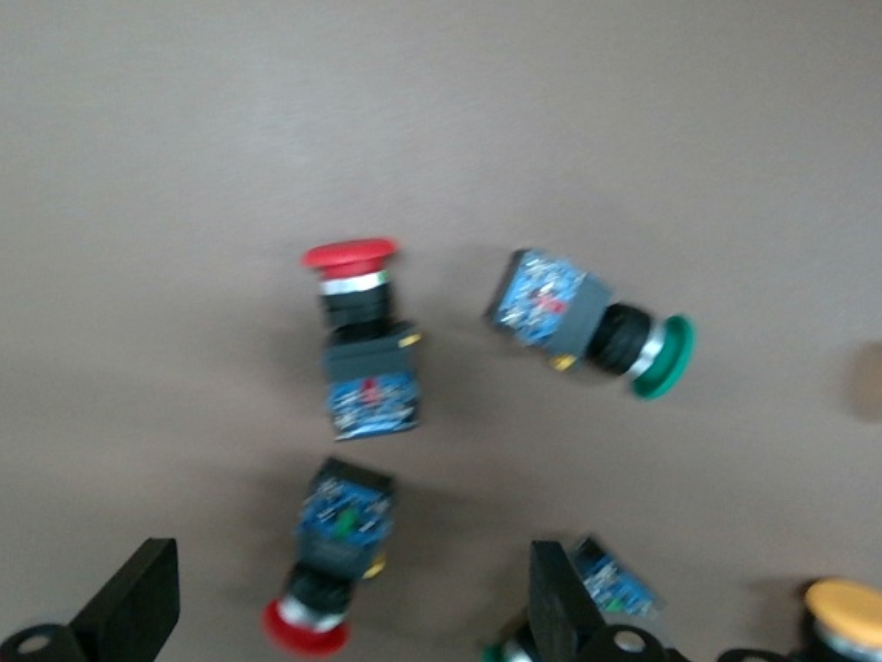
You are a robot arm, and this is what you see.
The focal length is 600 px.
<question>Is the list [the red button at (355, 258), the yellow button at (842, 605)] already sorted by image x from smallest to largest, with x growing rightward?
a: no
b: yes</question>
<answer>b</answer>
<question>With a dark bar growing down from the image's top, would the red button at (355, 258) stay uncovered longer than the yellow button at (842, 605)?
a: yes
b: no</question>
<answer>b</answer>
<question>If the red button at (355, 258)'s image x-coordinate (increasing rightward) were mistakenly reported using the yellow button at (842, 605)'s, would the value be too large or too small?
a: too large
b: too small</question>
<answer>a</answer>
